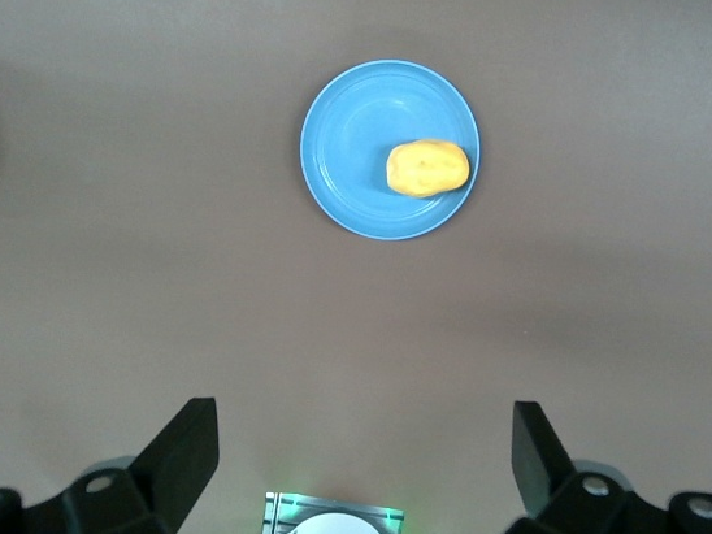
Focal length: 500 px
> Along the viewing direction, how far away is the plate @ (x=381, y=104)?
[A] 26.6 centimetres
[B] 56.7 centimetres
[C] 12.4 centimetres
B
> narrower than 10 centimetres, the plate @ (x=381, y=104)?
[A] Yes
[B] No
B
